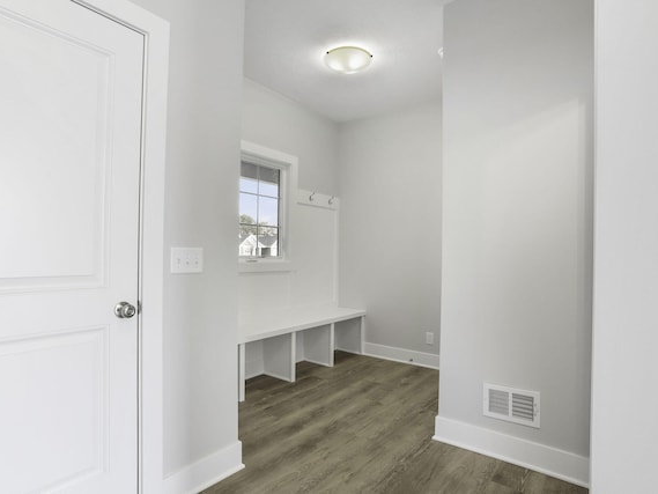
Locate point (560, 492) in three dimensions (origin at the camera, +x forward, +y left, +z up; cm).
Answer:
(175, -110, -117)

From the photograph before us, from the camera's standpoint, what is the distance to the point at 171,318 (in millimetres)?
1635

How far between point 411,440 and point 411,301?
180 cm

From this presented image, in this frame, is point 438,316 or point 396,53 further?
point 438,316

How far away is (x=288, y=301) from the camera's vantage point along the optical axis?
3837 millimetres

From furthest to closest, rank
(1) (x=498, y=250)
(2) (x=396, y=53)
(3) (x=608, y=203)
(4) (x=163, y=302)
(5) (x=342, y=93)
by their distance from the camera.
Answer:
1. (5) (x=342, y=93)
2. (2) (x=396, y=53)
3. (1) (x=498, y=250)
4. (4) (x=163, y=302)
5. (3) (x=608, y=203)

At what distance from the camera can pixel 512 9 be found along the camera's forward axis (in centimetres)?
209

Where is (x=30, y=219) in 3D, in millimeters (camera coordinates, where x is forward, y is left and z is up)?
(1247, 1016, 95)

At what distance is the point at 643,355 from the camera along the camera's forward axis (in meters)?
0.49

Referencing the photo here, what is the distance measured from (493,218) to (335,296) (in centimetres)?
260

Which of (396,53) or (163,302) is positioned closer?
(163,302)

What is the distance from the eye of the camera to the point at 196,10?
1715 mm

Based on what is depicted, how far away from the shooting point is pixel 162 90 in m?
1.58

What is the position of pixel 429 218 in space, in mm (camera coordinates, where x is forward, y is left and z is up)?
(3804, -1042, 301)

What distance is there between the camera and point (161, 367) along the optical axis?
1578 millimetres

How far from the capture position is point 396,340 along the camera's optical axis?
157 inches

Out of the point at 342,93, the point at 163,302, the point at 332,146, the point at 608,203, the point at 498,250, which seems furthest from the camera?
the point at 332,146

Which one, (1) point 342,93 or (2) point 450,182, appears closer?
(2) point 450,182

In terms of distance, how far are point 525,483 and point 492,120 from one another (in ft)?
6.33

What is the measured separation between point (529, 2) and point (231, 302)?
7.59 feet

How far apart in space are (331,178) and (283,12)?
7.06 feet

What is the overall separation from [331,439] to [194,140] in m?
1.88

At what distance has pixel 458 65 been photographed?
2.25 m
